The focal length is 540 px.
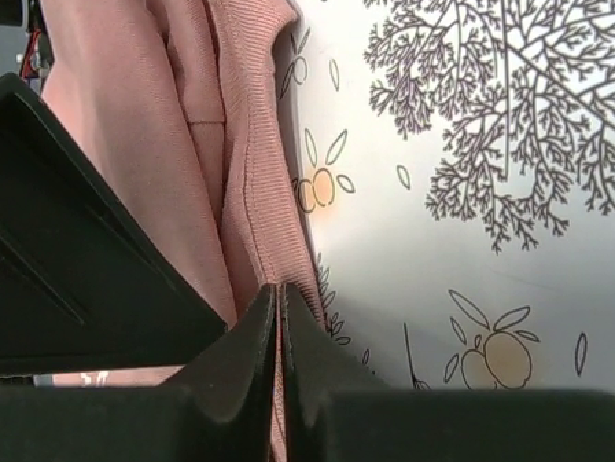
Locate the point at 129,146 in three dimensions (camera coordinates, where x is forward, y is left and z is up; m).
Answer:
(0.164, 0.055, 0.026)

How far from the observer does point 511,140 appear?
9.2 centimetres

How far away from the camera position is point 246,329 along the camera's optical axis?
0.350 feet

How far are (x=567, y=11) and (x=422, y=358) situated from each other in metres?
0.070

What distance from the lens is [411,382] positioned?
119 mm

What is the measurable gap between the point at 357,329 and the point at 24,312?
0.249ft

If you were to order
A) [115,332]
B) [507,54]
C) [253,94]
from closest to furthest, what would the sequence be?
1. [507,54]
2. [115,332]
3. [253,94]

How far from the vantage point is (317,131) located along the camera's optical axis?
5.39 inches

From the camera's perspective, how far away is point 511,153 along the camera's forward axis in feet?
0.304

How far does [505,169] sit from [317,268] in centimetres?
6.2

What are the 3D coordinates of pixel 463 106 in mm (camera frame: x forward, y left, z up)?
(100, -29, 23)

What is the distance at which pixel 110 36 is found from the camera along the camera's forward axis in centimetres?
16.4

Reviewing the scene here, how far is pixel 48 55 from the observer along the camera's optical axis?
406 millimetres

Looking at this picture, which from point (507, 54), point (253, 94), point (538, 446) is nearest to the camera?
point (538, 446)

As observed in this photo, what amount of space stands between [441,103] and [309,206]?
50mm

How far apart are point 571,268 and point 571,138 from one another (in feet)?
0.067

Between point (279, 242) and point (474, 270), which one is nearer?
point (474, 270)

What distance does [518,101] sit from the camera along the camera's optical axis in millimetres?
91

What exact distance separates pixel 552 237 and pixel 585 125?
0.018 m

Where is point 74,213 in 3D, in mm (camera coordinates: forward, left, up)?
(123, 54, 4)

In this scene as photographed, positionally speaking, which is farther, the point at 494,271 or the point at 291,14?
the point at 291,14

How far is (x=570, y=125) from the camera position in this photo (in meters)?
0.084

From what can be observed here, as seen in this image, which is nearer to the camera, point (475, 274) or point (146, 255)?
point (475, 274)
